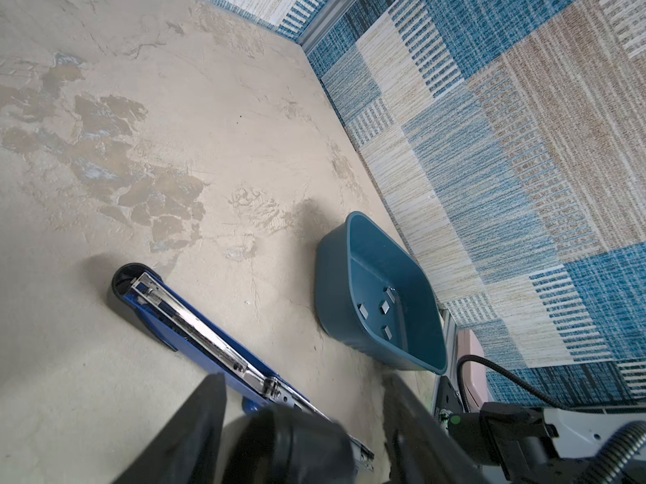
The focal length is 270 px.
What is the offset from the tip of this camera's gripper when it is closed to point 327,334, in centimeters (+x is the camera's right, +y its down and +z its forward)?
(1.2, 5.9, 24.5)

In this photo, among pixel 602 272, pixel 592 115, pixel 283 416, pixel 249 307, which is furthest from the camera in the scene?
pixel 602 272

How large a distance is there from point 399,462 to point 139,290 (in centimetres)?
17.2

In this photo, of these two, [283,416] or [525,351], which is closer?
[283,416]

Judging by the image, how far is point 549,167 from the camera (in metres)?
0.55

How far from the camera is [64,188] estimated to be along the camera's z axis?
18.0 centimetres

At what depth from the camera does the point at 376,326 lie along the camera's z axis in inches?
16.93

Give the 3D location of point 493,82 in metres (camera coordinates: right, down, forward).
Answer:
(0.329, -0.292, 0.547)

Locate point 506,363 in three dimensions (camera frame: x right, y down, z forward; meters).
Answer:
(0.441, 0.275, 0.705)

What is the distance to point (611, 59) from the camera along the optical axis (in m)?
0.47

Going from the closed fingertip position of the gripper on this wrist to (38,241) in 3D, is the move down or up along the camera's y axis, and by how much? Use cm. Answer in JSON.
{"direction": "up", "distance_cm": 4.8}

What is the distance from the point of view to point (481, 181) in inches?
23.84

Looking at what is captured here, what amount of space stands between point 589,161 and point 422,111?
1.004 feet

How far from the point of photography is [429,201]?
0.67 metres

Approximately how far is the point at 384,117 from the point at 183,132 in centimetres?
51.1

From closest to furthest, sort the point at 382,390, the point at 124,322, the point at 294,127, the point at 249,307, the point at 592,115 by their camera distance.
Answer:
the point at 124,322
the point at 249,307
the point at 382,390
the point at 294,127
the point at 592,115

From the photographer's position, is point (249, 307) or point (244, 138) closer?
point (249, 307)

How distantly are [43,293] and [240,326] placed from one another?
14.1 cm

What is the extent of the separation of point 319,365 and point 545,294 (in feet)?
1.86

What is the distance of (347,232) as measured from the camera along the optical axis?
1.090ft

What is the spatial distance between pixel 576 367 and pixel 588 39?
599 mm

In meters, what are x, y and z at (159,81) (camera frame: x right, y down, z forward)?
(-0.178, -0.164, 0.277)

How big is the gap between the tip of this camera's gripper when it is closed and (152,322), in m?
0.14

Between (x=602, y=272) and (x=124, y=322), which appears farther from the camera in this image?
(x=602, y=272)

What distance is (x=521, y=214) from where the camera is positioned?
0.59 meters

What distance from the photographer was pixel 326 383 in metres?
0.31

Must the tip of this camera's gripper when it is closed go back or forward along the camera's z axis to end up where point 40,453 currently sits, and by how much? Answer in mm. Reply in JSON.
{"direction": "forward", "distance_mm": 39}
